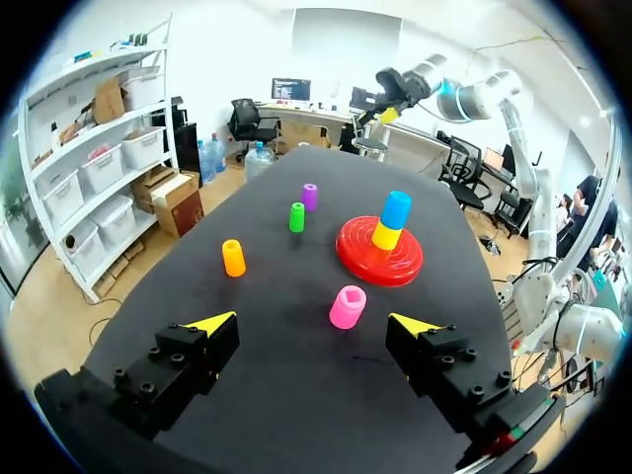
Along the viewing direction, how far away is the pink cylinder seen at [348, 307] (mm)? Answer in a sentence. Measured from the camera, the pink cylinder seen at [348, 307] is 240 mm away.
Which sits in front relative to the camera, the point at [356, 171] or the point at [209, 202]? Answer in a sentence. The point at [356, 171] and the point at [209, 202] differ in depth, and the closer of them is the point at [356, 171].
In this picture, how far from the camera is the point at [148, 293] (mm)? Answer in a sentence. From the lens, the point at [148, 293] is about 244 mm away.
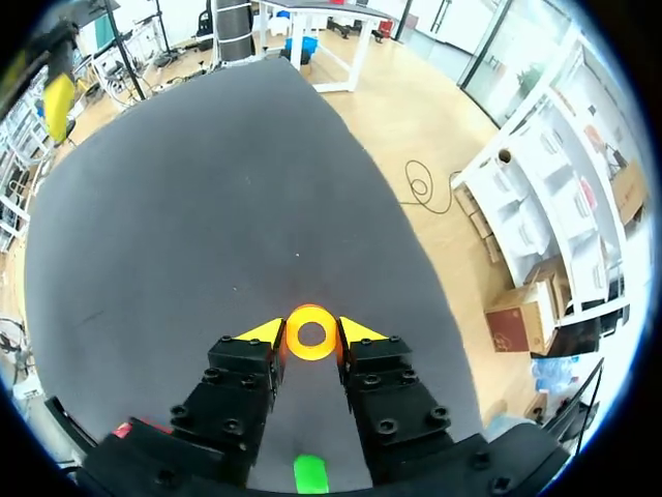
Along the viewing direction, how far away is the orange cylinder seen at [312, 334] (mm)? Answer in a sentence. Measured from the camera, the orange cylinder seen at [312, 334] is 170 mm away.
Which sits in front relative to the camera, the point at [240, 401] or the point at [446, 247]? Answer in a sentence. The point at [240, 401] and the point at [446, 247] differ in depth, and the closer of them is the point at [240, 401].
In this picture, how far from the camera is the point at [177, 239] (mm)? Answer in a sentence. From the lens, the point at [177, 239] is about 182 mm away.
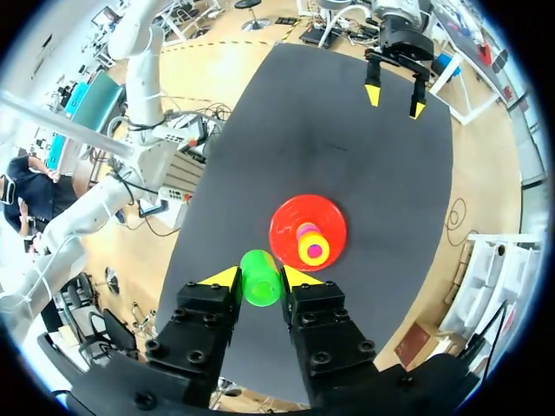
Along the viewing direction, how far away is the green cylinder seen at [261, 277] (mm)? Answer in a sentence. Measured from the camera, the green cylinder seen at [261, 277] is 101 mm away.
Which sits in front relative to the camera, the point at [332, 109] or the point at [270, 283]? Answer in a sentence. The point at [332, 109] and the point at [270, 283] differ in depth, and the closer of them is the point at [270, 283].
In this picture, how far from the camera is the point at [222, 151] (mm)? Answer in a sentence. From the lens, the point at [222, 151] is about 478 mm away.
